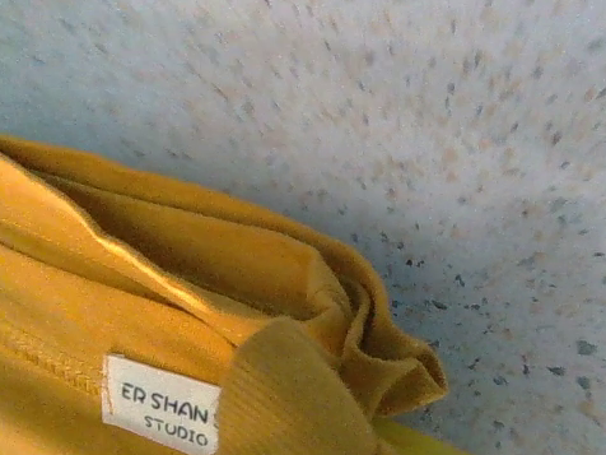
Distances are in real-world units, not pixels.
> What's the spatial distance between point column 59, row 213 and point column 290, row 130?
70 mm
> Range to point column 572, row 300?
120 mm
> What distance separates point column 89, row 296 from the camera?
141 mm
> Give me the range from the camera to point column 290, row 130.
154 mm
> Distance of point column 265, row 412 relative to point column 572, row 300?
92 mm
